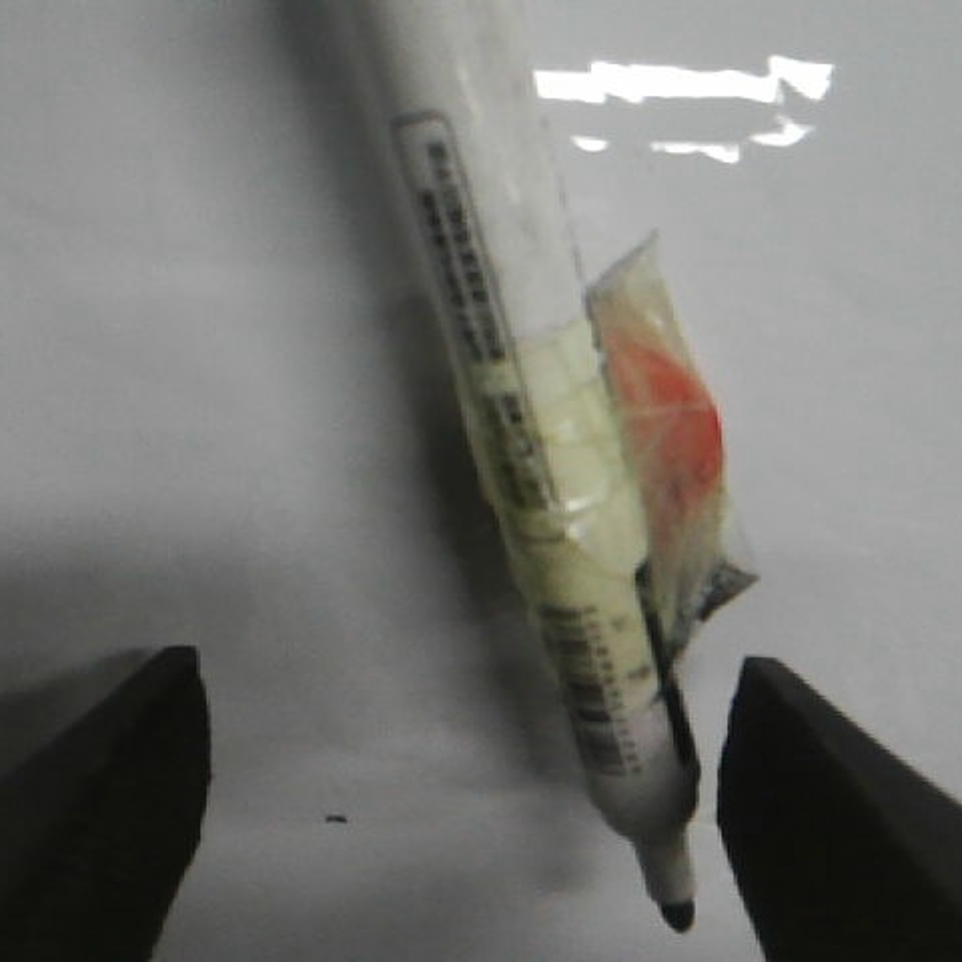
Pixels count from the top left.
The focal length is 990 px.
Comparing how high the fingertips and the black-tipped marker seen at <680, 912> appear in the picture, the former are higher.
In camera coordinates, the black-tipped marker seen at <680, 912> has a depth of 5 inches.
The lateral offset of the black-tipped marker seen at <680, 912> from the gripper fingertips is 1 inch to the right.
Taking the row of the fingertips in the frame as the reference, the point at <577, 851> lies below it.
